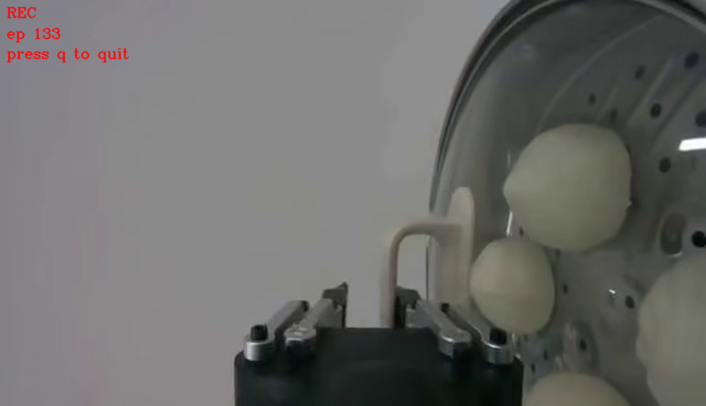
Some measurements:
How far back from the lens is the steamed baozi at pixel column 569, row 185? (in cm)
16.8 cm
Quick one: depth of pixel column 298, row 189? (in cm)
48.4 cm
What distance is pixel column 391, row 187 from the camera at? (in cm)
49.6 cm
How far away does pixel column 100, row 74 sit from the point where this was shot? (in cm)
43.5 cm
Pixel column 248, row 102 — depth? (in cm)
45.3 cm
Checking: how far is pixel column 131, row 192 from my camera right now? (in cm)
45.9 cm
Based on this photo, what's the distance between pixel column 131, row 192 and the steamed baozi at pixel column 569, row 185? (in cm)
48.2 cm
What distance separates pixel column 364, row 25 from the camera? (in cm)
45.3 cm
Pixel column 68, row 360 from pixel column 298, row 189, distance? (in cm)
39.1 cm
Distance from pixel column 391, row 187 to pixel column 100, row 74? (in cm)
38.6 cm
